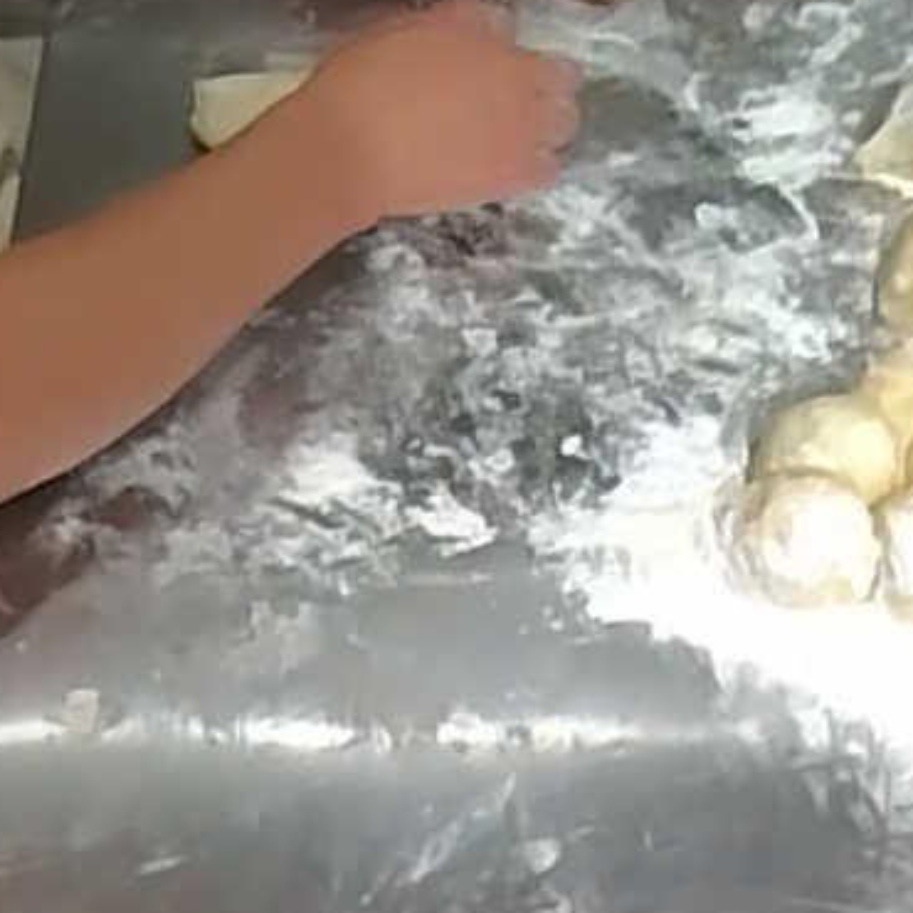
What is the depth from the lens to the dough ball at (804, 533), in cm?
58.8
